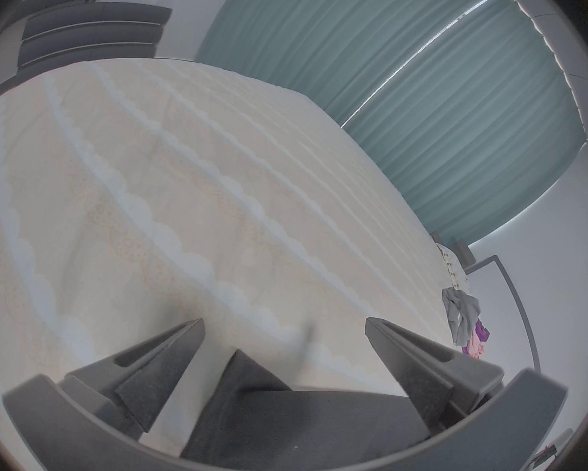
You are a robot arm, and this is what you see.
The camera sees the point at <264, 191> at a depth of 0.184 meters.
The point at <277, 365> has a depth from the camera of 0.102 meters.
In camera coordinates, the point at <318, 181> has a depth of 0.280 meters.
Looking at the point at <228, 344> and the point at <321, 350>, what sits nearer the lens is the point at <228, 344>.
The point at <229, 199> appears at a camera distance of 0.147 meters.
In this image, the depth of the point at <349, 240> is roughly 0.247 meters.
